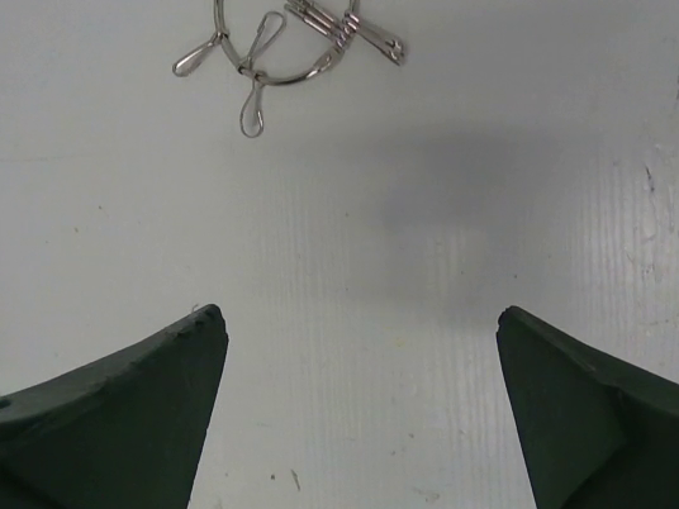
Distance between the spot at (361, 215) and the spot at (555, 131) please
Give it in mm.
107 millimetres.
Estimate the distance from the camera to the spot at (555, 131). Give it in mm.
230 millimetres.
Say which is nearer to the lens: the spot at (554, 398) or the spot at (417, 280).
The spot at (554, 398).
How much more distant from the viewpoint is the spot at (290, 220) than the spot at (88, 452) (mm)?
208 millimetres.
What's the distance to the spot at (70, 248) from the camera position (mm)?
348 millimetres.
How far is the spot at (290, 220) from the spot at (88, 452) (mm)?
215 millimetres.
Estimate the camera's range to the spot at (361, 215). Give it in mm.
271 millimetres.
